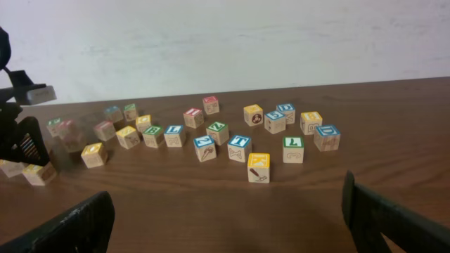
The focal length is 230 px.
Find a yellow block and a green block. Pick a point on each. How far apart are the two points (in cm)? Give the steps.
Yellow block: at (258, 158), depth ≈ 32.5 cm
Green block: at (292, 141), depth ≈ 34.9 cm
Offset in the image plane ≈ 6.1 cm
Depth offset = 34.9 − 32.5 = 2.4 cm
Straight-line distance = √(offset in the image plane² + depth offset²) = √(6.1² + 2.4²) = 6.6 cm
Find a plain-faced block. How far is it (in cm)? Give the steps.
Position in the image: (327, 134)
Opposite edges: (326, 125), (326, 150)
Span in pixels = 150 − 125 = 25 px
Real span ≈ 4.1 cm
Depth = focal length × real span ÷ span in pixels = 230 × 4.1 ÷ 25 = 37.7 cm
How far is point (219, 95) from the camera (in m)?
0.606
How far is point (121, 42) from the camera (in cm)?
58.1
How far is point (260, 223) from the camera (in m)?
0.271
